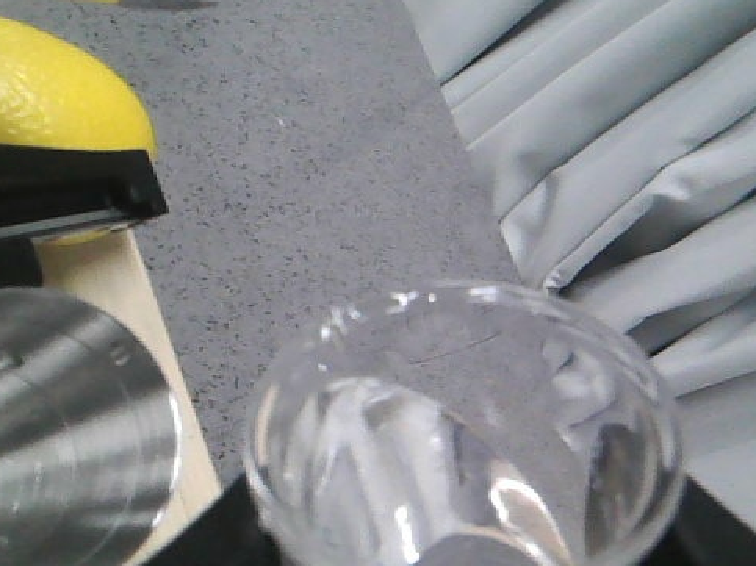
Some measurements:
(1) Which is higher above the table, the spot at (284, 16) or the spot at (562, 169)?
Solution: the spot at (562, 169)
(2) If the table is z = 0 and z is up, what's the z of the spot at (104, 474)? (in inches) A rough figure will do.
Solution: 6 inches
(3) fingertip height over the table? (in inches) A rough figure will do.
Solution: 8 inches
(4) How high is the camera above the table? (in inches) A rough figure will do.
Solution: 10 inches
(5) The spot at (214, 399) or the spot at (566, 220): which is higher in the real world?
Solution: the spot at (566, 220)
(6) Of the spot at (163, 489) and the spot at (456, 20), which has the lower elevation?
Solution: the spot at (456, 20)
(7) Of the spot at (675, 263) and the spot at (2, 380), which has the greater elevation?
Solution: the spot at (2, 380)
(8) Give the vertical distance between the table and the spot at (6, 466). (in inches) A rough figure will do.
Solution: 5 inches
